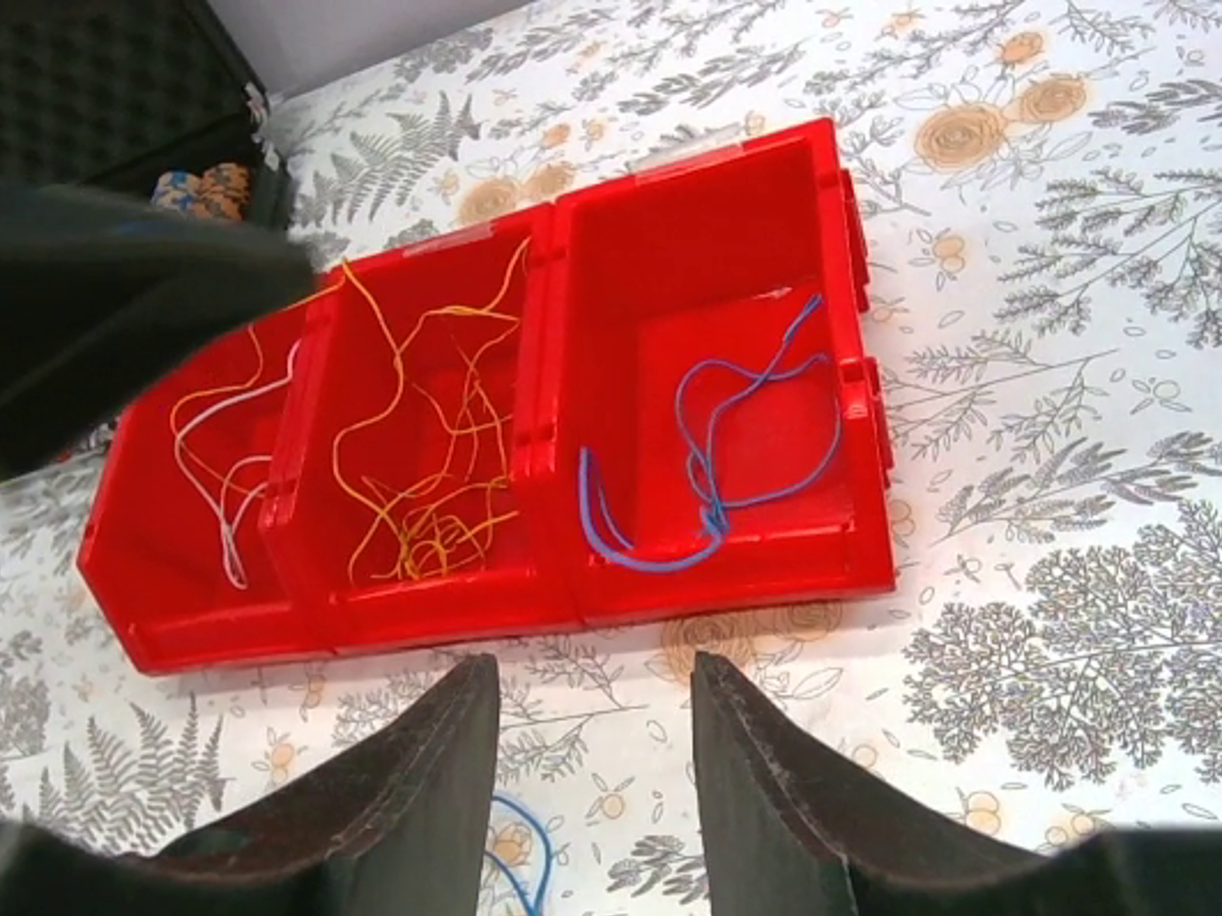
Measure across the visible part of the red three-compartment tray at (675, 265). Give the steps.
Physical span ≈ 18.0 cm
Opposite edges: (451, 235), (500, 635)
Span in pixels = sqrt((500 - 451)^2 + (635 - 235)^2) = 403 px
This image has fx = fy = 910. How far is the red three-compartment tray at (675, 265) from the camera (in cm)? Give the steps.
Depth = focal length * physical span / span in pixels = 910 * 18.0 / 403 = 40.6 cm
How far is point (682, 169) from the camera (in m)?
0.367
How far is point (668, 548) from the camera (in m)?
0.337
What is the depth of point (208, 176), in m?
0.587
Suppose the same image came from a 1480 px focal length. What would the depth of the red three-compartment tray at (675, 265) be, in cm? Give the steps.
Depth = focal length * physical span / span in pixels = 1480 * 18.0 / 403 = 66.1 cm
